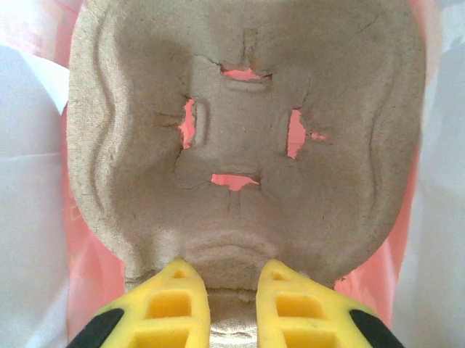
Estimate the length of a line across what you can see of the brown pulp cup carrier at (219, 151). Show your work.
Physical size ≈ 10.4 cm
Endpoints: (69, 151), (414, 151)
Size in pixels = 414 − 69 = 345 px
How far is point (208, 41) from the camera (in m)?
0.10
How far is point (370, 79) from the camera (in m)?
0.09
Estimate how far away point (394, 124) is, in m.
0.09
